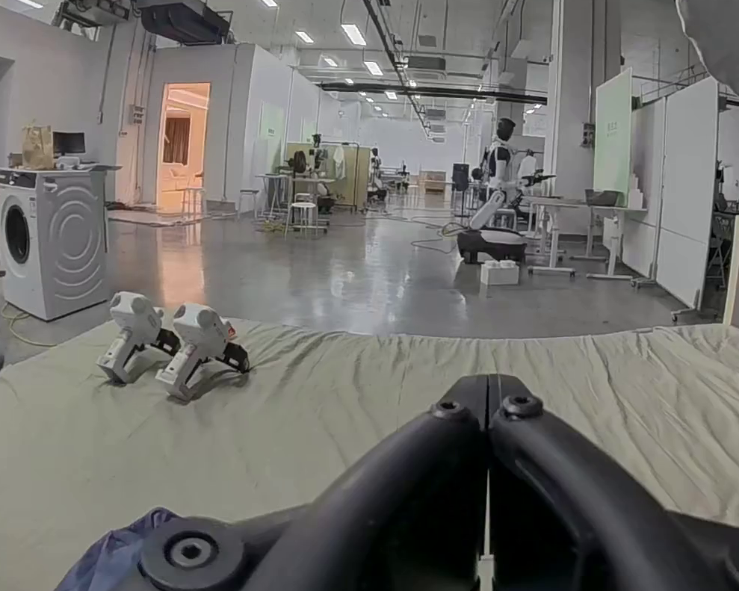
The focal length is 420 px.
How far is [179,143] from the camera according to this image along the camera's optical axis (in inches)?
275.51

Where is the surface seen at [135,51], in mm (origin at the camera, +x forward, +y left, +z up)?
(6088, 4456, 3853)

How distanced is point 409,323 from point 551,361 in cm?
177.3

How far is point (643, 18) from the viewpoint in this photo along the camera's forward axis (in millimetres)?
4924

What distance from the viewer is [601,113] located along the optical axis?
3.903 m

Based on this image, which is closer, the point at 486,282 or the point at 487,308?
the point at 487,308

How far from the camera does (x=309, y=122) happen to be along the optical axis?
7.354 metres

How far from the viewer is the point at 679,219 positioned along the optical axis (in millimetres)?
2661

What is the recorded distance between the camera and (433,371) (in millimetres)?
1015

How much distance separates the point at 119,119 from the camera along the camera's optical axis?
623.1 centimetres

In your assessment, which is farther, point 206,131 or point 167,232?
point 206,131

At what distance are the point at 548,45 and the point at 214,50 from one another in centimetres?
600.8

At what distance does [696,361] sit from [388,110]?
7.116 metres

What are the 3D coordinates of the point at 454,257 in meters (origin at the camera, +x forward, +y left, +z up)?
(4.676, -0.948, 0.420)

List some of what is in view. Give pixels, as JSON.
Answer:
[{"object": "washing machine", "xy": [51, 248]}]

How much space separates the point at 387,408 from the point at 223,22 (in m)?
7.646

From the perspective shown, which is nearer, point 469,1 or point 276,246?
point 276,246

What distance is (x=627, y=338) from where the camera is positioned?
1.113 metres
